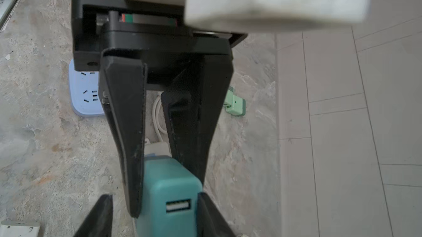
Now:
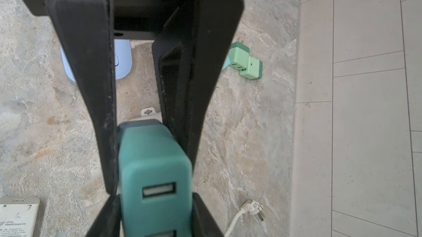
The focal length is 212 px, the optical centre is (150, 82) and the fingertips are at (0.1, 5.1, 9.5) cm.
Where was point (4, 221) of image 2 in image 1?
out of view
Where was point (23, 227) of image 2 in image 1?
out of view
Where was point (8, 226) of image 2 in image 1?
out of view
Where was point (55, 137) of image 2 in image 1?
[58, 164]
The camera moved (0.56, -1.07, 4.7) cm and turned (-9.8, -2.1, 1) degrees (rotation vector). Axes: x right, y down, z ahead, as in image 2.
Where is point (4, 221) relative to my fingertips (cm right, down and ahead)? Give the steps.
In image 1: out of view, so can't triangulate
Depth by eye ≈ 24.4 cm
Right of the camera ≈ -16.9 cm
Down from the camera ≈ 14.9 cm
Offset = (right, down, depth) − fingertips = (-16.9, 14.9, 24.4) − (0.1, 5.1, 9.5) = (-17.0, 9.8, 14.9) cm
If I closed now, would that point be between the fingertips? no
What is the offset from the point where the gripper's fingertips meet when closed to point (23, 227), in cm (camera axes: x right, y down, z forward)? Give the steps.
In image 1: out of view, so can't triangulate
Depth by eye ≈ 25.2 cm
Right of the camera ≈ -15.2 cm
Down from the camera ≈ 16.1 cm
Offset = (right, down, depth) − fingertips = (-15.2, 16.1, 25.2) − (0.1, 5.1, 9.5) = (-15.3, 11.0, 15.7) cm
If I closed now, would that point be between the fingertips? no
